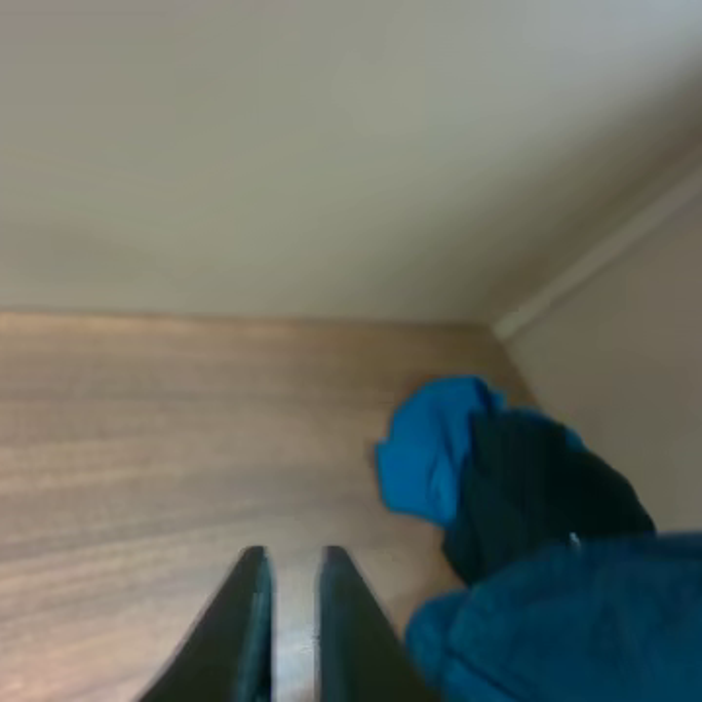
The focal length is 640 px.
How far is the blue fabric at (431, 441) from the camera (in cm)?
76.0
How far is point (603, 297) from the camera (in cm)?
91.5
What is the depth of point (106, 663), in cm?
44.1
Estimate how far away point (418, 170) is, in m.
0.61
